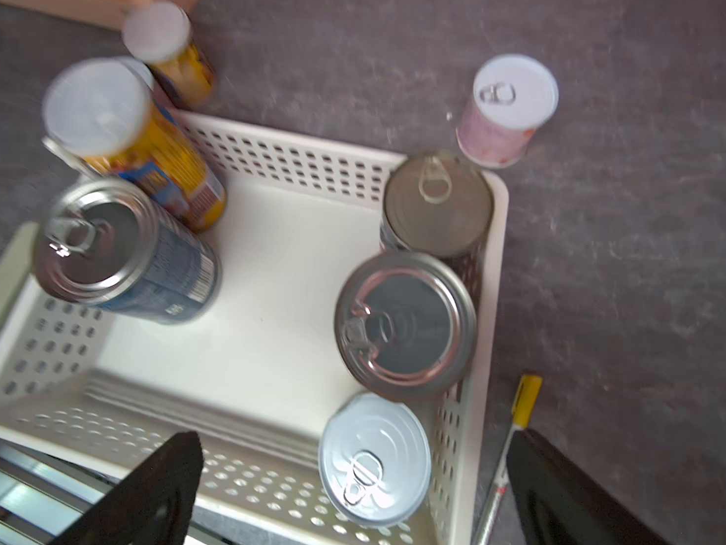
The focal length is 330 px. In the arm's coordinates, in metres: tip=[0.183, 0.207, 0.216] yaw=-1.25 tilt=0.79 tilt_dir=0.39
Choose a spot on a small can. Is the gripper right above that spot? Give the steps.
Small can: pixel (116, 259)
Where the gripper would land: (365, 411)
Error right in the image ~ -0.166 m
Error up in the image ~ 0.090 m
Image right, in the arm's axes = (cos(yaw), sin(yaw)) = (cos(-1.25), sin(-1.25)) = (0.315, -0.949)
Image up, in the arm's axes = (-sin(yaw), cos(yaw)) = (0.949, 0.315)
Move = error right * image right + error up * image up = -0.166 * (0.315, -0.949) + 0.090 * (0.949, 0.315) = (0.033, 0.186) m
Target = tip + move = (0.183, 0.207) + (0.033, 0.186) = (0.216, 0.393) m
Length of the move = sqrt(0.033**2 + 0.186**2) = 0.189 m
Lined up (within 0.02 m)? 0.189 >= 0.02, so no
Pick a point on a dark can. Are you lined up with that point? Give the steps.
Dark can: pixel (439, 195)
Where the gripper would land: (365, 411)
Error right in the image ~ 0.053 m
Error up in the image ~ 0.130 m
Image right, in the arm's axes = (cos(yaw), sin(yaw)) = (cos(-1.25), sin(-1.25)) = (0.315, -0.949)
Image up, in the arm's axes = (-sin(yaw), cos(yaw)) = (0.949, 0.315)
Move = error right * image right + error up * image up = 0.053 * (0.315, -0.949) + 0.130 * (0.949, 0.315) = (0.140, -0.009) m
Target = tip + move = (0.183, 0.207) + (0.140, -0.009) = (0.323, 0.198) m
Length of the move = sqrt(0.140**2 + (-0.009)**2) = 0.140 m
Lined up (within 0.02 m)? 0.140 >= 0.02, so no
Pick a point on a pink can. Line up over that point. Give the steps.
Pink can: pixel (514, 99)
Where the gripper would land: (365, 411)
Error right in the image ~ 0.138 m
Error up in the image ~ 0.247 m
Image right, in the arm's axes = (cos(yaw), sin(yaw)) = (cos(-1.25), sin(-1.25)) = (0.315, -0.949)
Image up, in the arm's axes = (-sin(yaw), cos(yaw)) = (0.949, 0.315)
Move = error right * image right + error up * image up = 0.138 * (0.315, -0.949) + 0.247 * (0.949, 0.315) = (0.278, -0.053) m
Target = tip + move = (0.183, 0.207) + (0.278, -0.053) = (0.461, 0.154) m
Length of the move = sqrt(0.278**2 + (-0.053)**2) = 0.283 m
Lined up before moving (within 0.02 m)? 0.283 >= 0.02, so no
